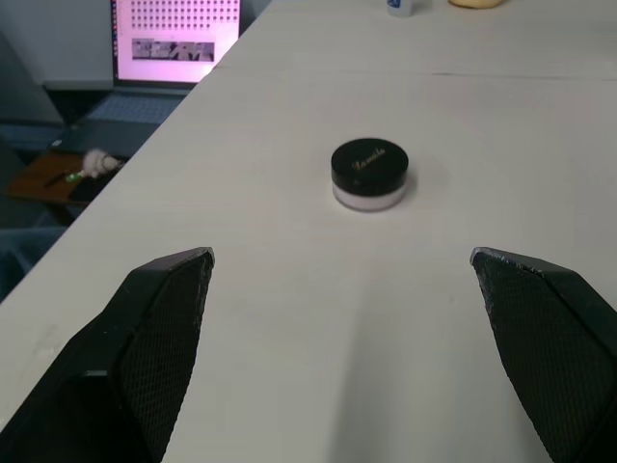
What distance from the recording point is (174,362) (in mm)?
74

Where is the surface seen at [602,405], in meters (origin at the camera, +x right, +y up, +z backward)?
(0.046, -0.027, -0.058)

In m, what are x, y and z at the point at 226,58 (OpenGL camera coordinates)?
(-0.113, 0.234, -0.517)

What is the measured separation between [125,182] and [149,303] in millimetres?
302

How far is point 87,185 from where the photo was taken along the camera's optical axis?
0.809 meters

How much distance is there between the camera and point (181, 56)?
0.954 m

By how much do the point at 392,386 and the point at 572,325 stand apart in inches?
5.09

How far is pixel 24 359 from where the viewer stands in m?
0.217

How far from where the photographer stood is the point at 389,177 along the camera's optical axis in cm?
25.9

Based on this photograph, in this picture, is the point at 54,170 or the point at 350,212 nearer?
the point at 350,212

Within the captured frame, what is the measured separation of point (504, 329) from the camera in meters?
0.086

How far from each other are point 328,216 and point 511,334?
19.3 centimetres

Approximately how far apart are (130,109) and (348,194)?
2.885ft

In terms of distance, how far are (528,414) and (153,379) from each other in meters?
0.073

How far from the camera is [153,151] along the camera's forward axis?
0.365 metres

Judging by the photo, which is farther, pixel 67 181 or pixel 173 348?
pixel 67 181

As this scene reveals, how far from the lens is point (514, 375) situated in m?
0.081

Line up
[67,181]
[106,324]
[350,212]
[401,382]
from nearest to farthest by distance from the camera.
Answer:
1. [106,324]
2. [401,382]
3. [350,212]
4. [67,181]

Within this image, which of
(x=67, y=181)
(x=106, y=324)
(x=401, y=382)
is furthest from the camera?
(x=67, y=181)

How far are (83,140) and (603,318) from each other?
103.7 centimetres

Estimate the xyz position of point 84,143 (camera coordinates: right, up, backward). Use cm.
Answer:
(-52.7, 20.2, -88.3)

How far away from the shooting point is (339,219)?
26.8 cm

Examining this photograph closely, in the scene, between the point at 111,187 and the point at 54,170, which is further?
the point at 54,170
